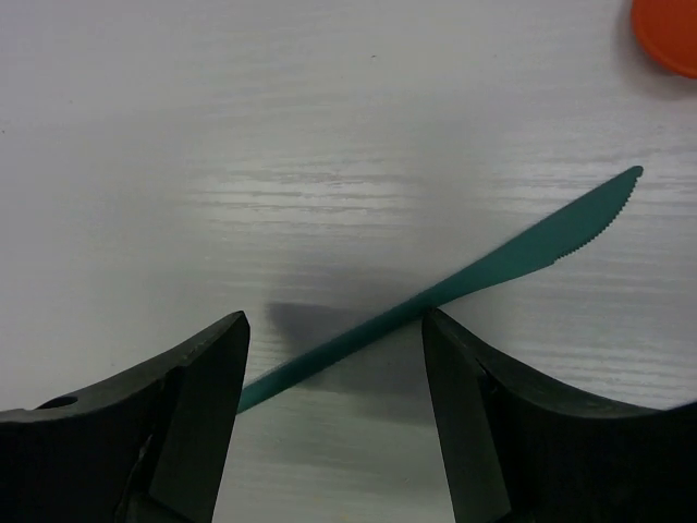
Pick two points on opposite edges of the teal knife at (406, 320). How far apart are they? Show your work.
Physical size ≈ 14.6 cm
Edge pixels: (265, 400), (631, 193)
Size in the image = √((631 − 265)² + (400 − 193)²) = 420 px
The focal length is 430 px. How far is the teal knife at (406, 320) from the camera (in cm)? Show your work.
Distance from the camera = focal length × physical size ÷ size in the image = 430 × 14.6 ÷ 420 = 14.9 cm
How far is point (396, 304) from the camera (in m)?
0.152
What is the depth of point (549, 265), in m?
0.140
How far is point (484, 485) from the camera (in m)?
0.085
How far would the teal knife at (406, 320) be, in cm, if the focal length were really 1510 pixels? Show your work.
Distance from the camera = focal length × physical size ÷ size in the image = 1510 × 14.6 ÷ 420 = 52.5 cm
